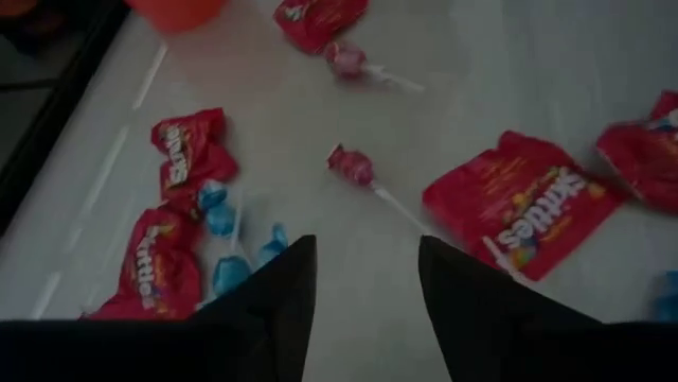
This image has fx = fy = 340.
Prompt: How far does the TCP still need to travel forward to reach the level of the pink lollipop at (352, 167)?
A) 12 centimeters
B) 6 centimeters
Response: A

